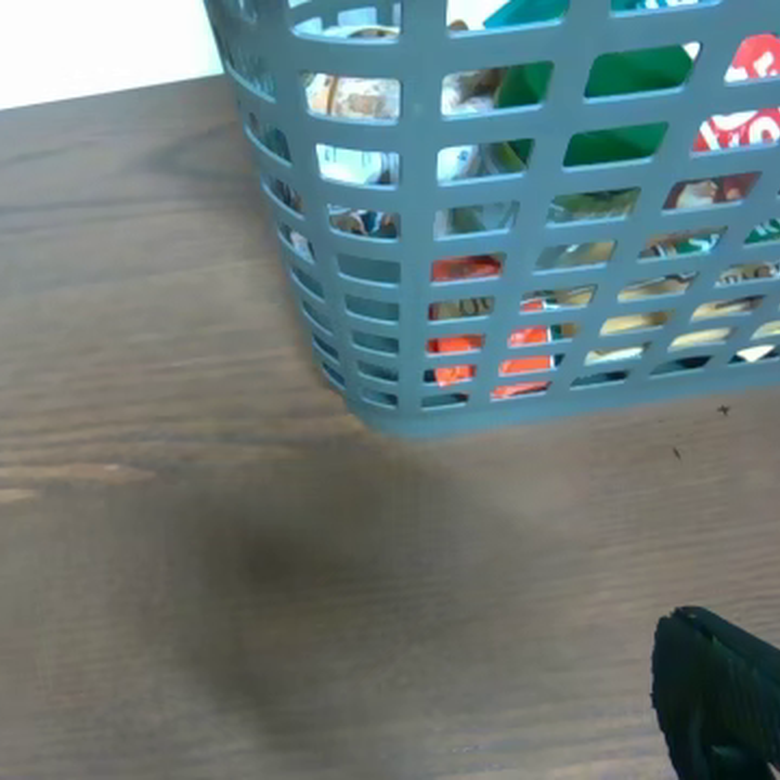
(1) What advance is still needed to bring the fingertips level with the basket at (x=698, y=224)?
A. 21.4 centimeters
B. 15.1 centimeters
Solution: B.
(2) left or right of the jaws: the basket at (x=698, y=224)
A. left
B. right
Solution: B.
